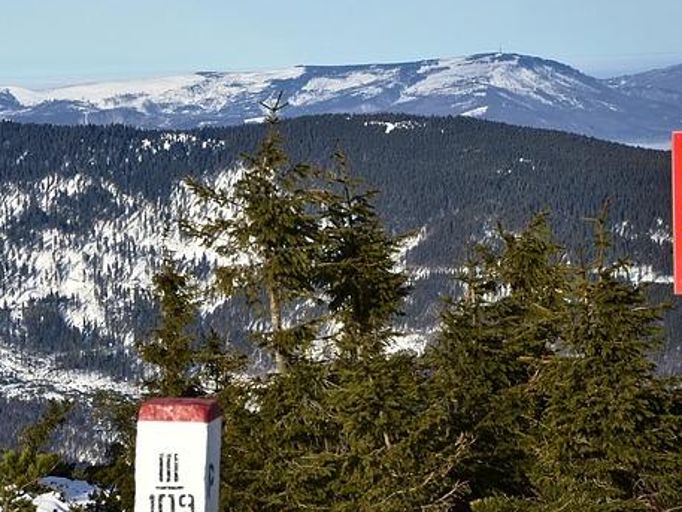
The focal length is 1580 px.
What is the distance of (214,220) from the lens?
25.7m

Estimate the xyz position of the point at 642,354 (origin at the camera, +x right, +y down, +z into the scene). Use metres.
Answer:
(4.08, 1.35, 21.63)

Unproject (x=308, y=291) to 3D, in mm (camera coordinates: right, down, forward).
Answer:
(-534, 583, 25368)

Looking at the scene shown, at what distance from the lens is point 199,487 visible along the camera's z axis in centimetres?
890

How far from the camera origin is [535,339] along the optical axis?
26.1 meters

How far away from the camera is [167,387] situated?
33629mm

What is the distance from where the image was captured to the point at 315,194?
24.9 metres

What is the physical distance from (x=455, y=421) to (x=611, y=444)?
145 inches

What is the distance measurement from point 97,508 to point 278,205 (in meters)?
5.46

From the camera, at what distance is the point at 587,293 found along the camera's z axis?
888 inches

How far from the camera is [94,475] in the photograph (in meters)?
36.7

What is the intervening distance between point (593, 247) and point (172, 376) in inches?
515

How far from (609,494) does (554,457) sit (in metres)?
0.93

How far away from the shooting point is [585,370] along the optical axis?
21800 mm

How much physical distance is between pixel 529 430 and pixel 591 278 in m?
2.65

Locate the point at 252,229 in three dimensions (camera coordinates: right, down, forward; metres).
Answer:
(-1.37, -0.41, 24.39)

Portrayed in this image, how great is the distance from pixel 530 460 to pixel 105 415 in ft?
28.0

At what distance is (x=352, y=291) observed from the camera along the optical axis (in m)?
26.2
